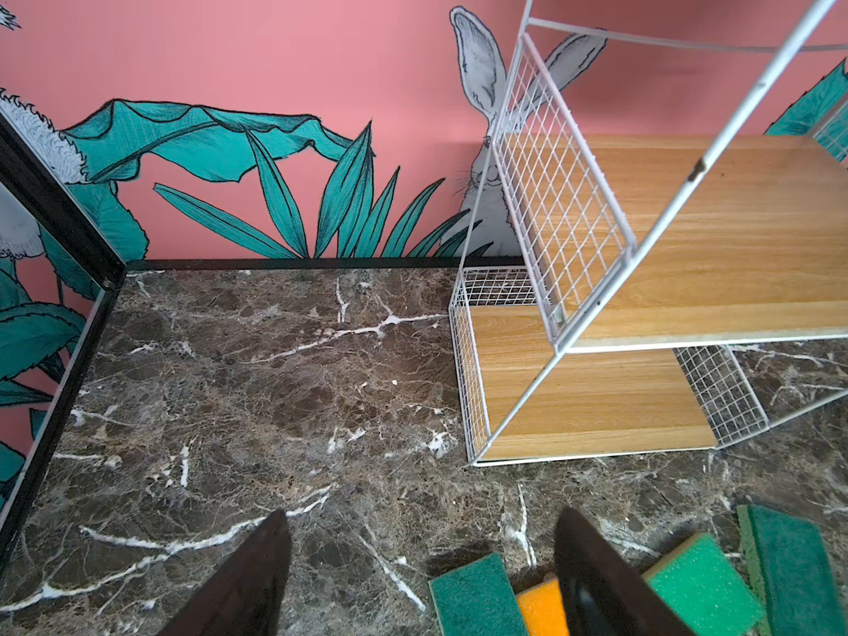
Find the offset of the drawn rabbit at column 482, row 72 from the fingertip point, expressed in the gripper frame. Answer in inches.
2.9 inches to the right; 5.1 inches up; 15.6 inches forward
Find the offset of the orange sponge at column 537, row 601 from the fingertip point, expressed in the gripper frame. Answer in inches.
4.3 inches to the right; 10.8 inches down; 5.0 inches forward
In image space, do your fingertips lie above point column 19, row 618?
yes
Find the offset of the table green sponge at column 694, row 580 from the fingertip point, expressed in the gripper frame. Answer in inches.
10.4 inches to the right; 11.0 inches down; 5.7 inches forward
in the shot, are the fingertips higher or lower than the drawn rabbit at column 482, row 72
lower
